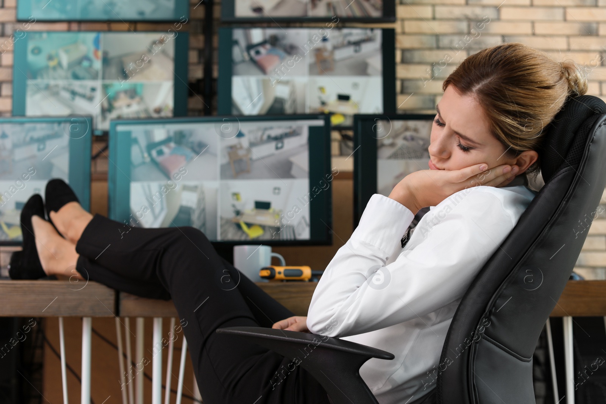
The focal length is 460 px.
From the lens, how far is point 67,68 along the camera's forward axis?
6.19 ft

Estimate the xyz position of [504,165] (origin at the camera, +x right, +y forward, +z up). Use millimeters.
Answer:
(357, 809, 65)

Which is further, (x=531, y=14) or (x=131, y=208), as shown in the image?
(x=531, y=14)

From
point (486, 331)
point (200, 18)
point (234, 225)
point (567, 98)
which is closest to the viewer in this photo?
point (486, 331)

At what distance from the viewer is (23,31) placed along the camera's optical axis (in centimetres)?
193

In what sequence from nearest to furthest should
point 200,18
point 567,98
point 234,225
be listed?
1. point 567,98
2. point 234,225
3. point 200,18

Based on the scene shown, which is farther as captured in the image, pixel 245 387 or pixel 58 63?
pixel 58 63

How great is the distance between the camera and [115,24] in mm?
1948

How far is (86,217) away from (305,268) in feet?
2.31

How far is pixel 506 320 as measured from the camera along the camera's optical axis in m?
0.64

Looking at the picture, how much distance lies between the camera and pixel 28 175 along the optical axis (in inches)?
68.2

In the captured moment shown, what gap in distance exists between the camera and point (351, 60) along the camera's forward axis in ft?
6.17

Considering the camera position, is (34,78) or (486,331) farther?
(34,78)

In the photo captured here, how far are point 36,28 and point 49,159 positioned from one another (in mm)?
656

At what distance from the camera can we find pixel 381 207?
817 millimetres

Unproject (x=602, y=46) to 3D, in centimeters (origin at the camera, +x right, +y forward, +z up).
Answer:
(130, 197, 67)

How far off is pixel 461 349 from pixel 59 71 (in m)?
1.91

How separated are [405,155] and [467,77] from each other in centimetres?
88

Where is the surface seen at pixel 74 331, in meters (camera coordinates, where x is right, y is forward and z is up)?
(-0.90, 1.81, -0.51)

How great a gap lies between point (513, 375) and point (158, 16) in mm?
1870

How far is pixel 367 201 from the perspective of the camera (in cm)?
167

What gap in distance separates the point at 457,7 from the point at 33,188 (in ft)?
6.18

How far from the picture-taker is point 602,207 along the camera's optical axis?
186cm
